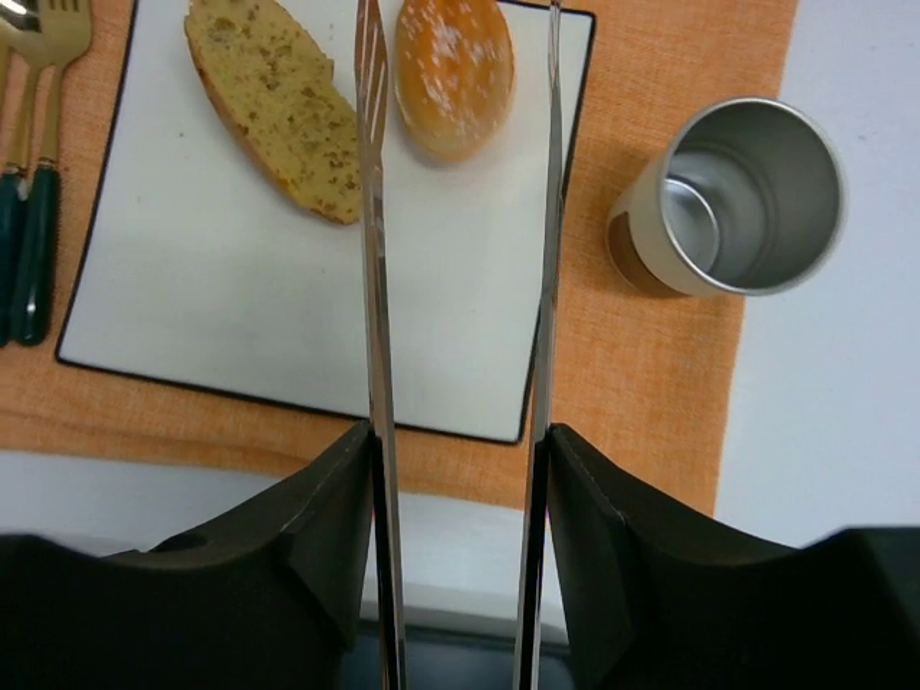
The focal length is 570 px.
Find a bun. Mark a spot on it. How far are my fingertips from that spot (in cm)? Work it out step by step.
Where the fingertips would meet: pixel (459, 434), depth ~ 14.9 cm
Bun: pixel (454, 51), depth ~ 23.4 cm
Ahead = object depth - fingertip depth = 23.4 - 14.9 = 8.5 cm
Right of the fingertips ~ -0.4 cm
Down from the fingertips ~ -14.7 cm
Straight-line distance = sqrt(ahead**2 + right**2 + down**2) = sqrt(8.5**2 + (-0.4)**2 + (-14.7)**2) = 17.0 cm
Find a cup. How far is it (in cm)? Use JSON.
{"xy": [736, 212], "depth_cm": 27.9}
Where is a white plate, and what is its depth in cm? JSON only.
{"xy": [216, 288], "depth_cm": 26.4}
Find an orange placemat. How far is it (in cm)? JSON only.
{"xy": [643, 365], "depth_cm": 29.7}
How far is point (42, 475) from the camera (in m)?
0.27
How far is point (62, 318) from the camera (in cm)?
26.6
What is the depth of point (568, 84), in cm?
28.0
